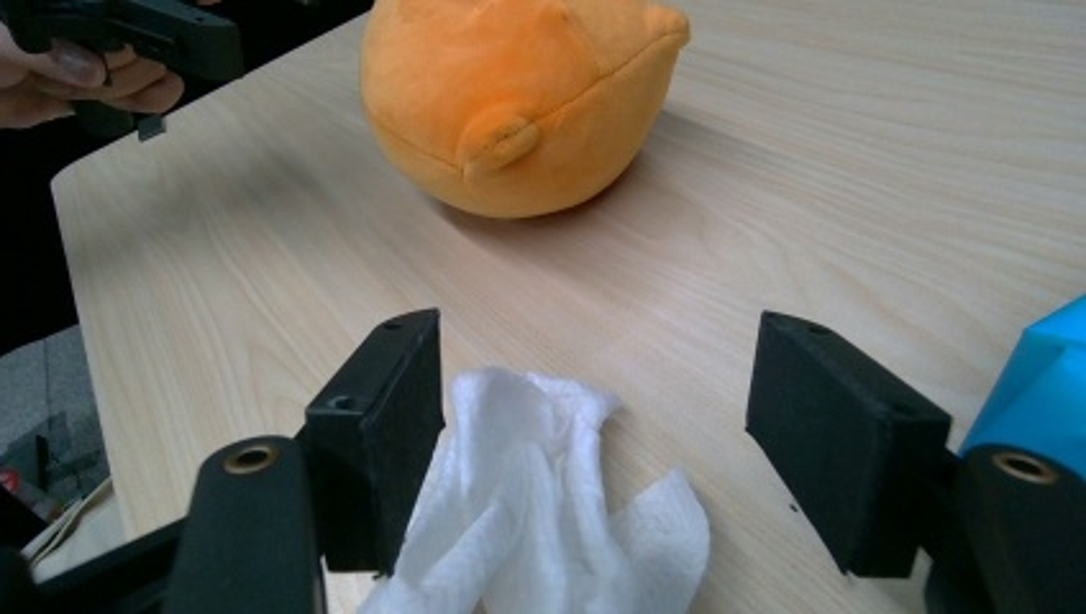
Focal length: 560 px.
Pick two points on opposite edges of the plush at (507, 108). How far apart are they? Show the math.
Real span ≈ 12.3 cm
Endpoints: (362, 108), (659, 108)
Span in pixels = 659 − 362 = 297 px
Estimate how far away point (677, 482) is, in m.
0.153
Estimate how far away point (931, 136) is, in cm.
24.2
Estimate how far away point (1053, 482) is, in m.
0.060
